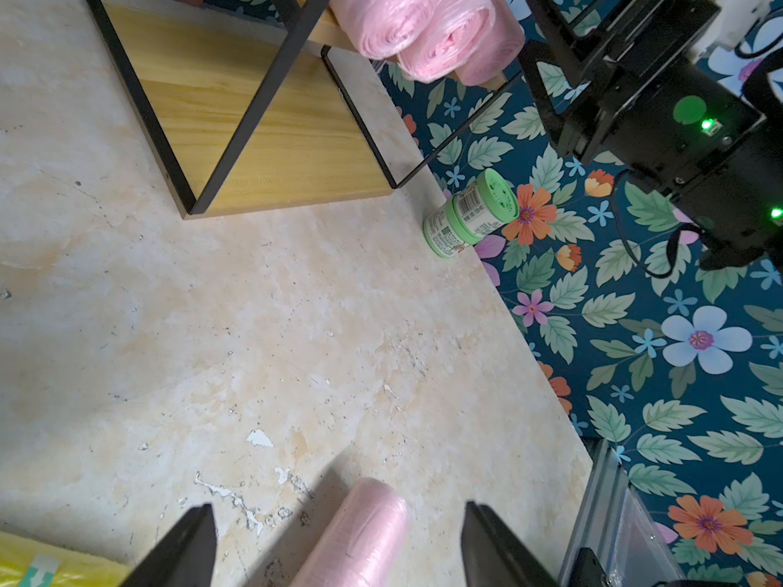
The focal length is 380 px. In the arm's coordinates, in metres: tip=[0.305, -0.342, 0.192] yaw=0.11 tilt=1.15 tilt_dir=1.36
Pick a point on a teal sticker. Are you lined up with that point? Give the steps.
Teal sticker: at (33, 586)
Where the gripper would land if lowered vertically: (160, 553)
Offset right in the image ~ -0.056 m
Offset up in the image ~ -0.013 m
Image right, in the arm's axes = (cos(yaw), sin(yaw)) = (cos(0.11), sin(0.11)) = (0.994, 0.110)
Image up, in the arm's axes = (-sin(yaw), cos(yaw)) = (-0.110, 0.994)
Move = offset right * image right + offset up * image up = -0.056 * (0.994, 0.110) + (-0.013) * (-0.110, 0.994) = (-0.054, -0.019) m
Goal = tip + move = (0.305, -0.342) + (-0.054, -0.019) = (0.251, -0.361) m
Distance to move = sqrt((-0.054)**2 + (-0.019)**2) = 0.057 m
Lined up (within 0.02 m)? 0.057 >= 0.02, so no
